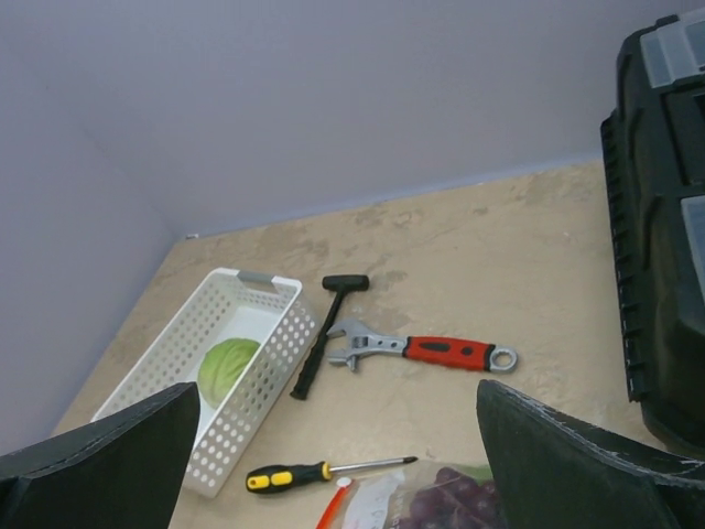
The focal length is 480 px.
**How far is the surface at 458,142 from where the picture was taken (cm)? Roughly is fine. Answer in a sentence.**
The z-distance from the camera to the surface at 458,142 is 75 centimeters.

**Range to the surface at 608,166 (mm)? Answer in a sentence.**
The z-distance from the camera to the surface at 608,166 is 521 millimeters.

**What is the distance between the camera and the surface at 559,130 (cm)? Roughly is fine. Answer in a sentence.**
The surface at 559,130 appears at a camera distance of 69 centimeters.

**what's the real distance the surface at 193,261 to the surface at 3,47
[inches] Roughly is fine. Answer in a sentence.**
In the real scene, the surface at 193,261 and the surface at 3,47 are separated by 20 inches, point to point.

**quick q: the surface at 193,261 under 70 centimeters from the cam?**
No.

